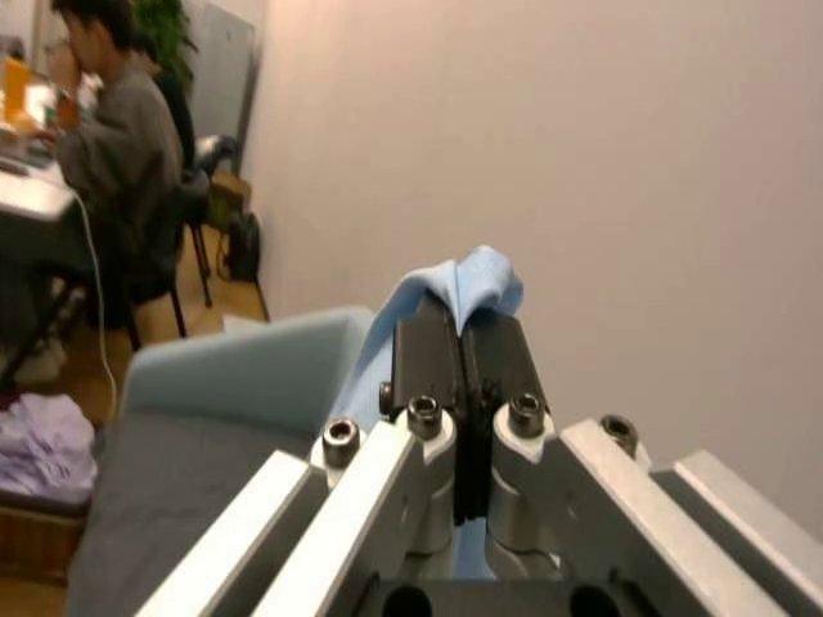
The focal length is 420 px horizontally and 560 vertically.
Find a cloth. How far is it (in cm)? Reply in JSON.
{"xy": [46, 437], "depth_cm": 105.3}
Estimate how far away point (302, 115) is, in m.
2.630
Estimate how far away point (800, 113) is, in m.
0.584
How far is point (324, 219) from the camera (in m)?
2.159
